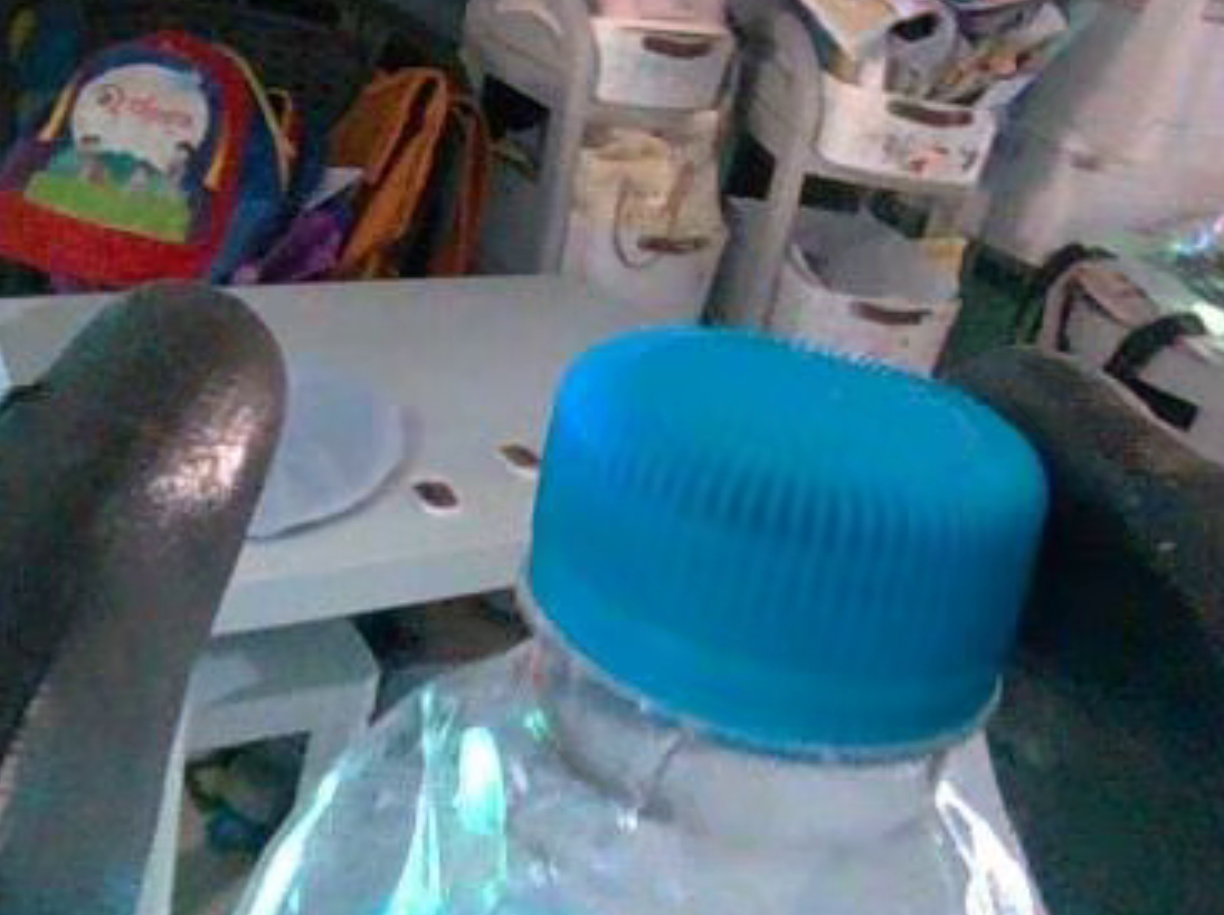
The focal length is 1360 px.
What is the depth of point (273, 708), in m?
0.968
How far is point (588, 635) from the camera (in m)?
0.087
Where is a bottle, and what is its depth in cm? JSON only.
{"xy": [705, 718], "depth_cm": 8.4}
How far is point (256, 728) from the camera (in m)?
0.966
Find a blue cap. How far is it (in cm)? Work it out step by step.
Position in the image: (783, 534)
Edges: (542, 482), (1022, 608)
Span in pixels = √((1022 - 542)² + (608 - 482)²) = 496 px
Physical span ≈ 3.0 cm
Depth = focal length · physical span / span in pixels = 1360 · 3.0 / 496 = 8.2 cm
